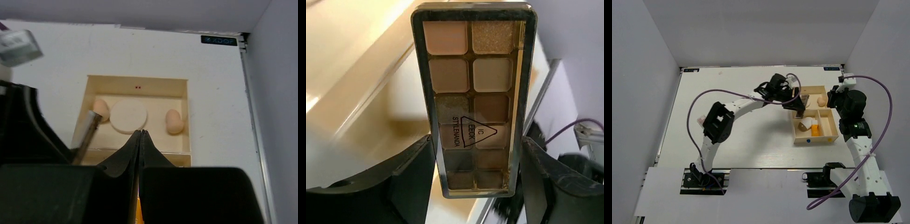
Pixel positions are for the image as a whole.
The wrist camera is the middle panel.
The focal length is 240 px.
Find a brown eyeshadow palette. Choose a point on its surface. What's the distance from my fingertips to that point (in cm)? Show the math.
Where the fingertips would meet: pixel (477, 140), depth ≈ 14.9 cm
Brown eyeshadow palette: pixel (475, 75), depth ≈ 11.2 cm
Forward = object depth − fingertip depth = 11.2 − 14.9 = -3.7 cm
Right of the fingertips ≈ 0.1 cm
Down from the fingertips ≈ -3.5 cm
Distance = √(forward² + right² + down²) = √((-3.7)² + 0.1² + (-3.5)²) = 5.1 cm
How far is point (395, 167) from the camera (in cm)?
9.2
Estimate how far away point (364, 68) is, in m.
0.225
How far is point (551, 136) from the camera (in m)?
0.596
